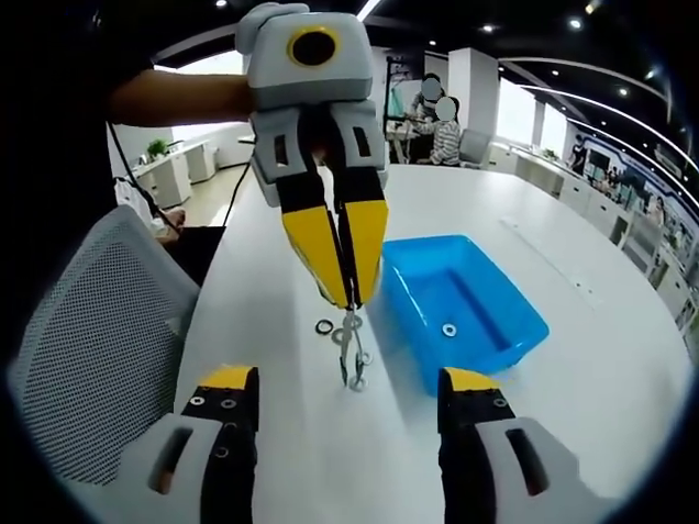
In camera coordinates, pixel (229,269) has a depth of 0.297 meters.
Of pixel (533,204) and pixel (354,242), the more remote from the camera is pixel (533,204).
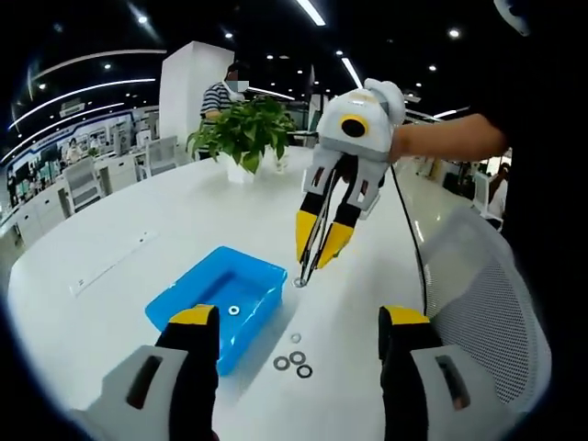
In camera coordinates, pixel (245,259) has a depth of 0.280 meters.
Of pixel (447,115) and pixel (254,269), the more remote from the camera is pixel (447,115).
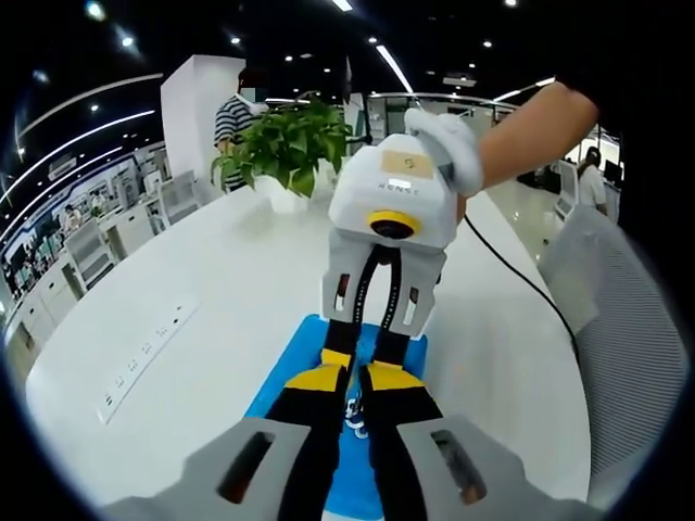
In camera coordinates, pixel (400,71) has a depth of 3.700 meters.
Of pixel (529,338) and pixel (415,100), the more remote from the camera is pixel (415,100).
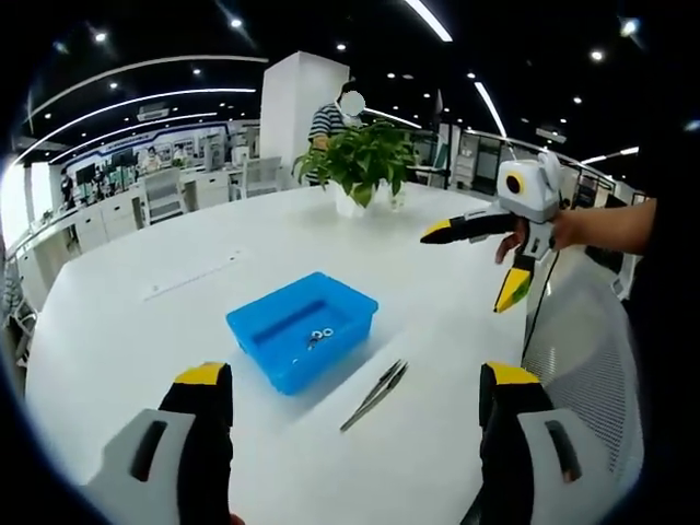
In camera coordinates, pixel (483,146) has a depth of 4.832 meters.
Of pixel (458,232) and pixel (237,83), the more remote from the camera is pixel (237,83).
